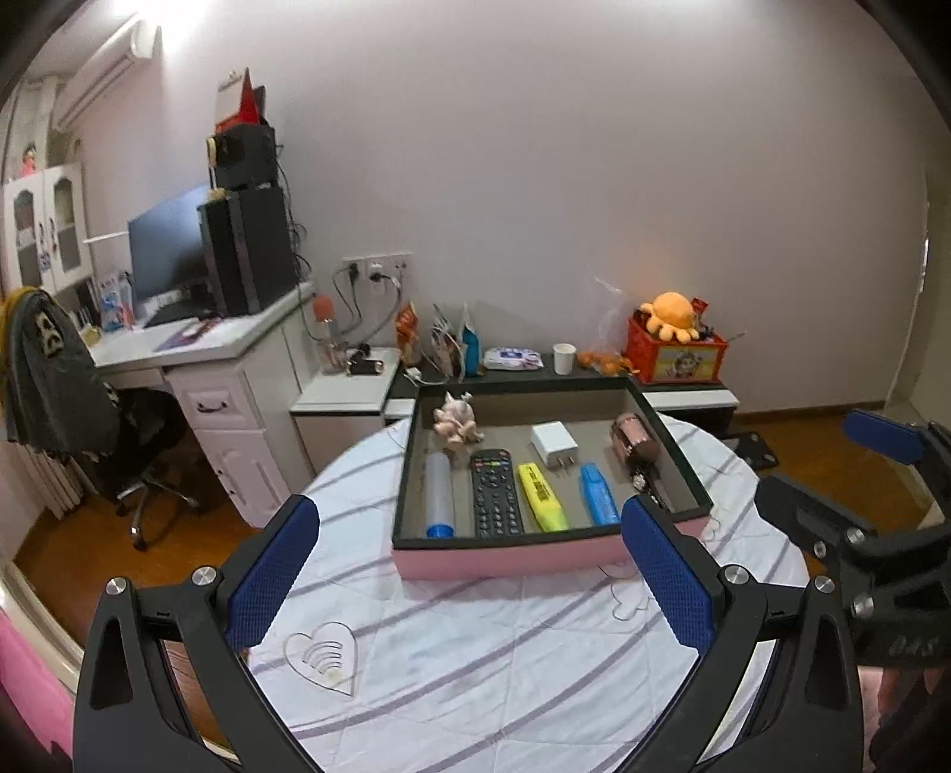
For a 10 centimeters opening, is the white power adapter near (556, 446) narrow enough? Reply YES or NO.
YES.
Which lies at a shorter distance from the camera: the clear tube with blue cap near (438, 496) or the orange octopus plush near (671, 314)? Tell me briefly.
It looks like the clear tube with blue cap is nearer.
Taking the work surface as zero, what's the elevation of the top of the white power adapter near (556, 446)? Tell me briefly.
Its top is 2.4 centimeters up.
